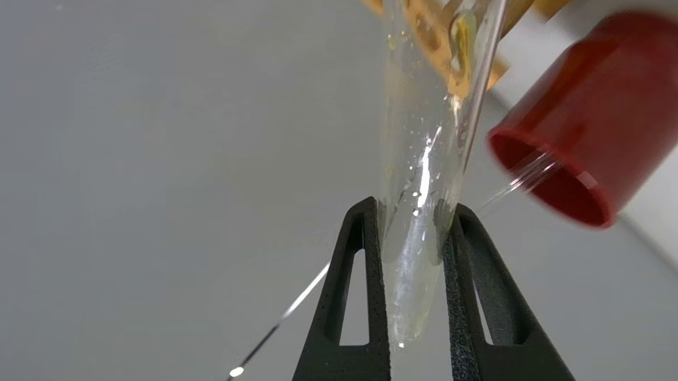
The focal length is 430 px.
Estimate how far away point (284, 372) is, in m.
0.43
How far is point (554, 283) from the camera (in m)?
0.43
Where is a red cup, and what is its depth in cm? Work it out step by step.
Pixel: (601, 118)
Endpoints: (553, 63), (667, 156)
Size in pixels = sqrt((667 - 553)^2 + (156 - 63)^2) = 147 px
Actual size ≈ 7.4 cm
Depth = focal length * actual size / size in pixels = 430 * 7.4 / 147 = 21.6 cm
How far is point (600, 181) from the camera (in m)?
0.20
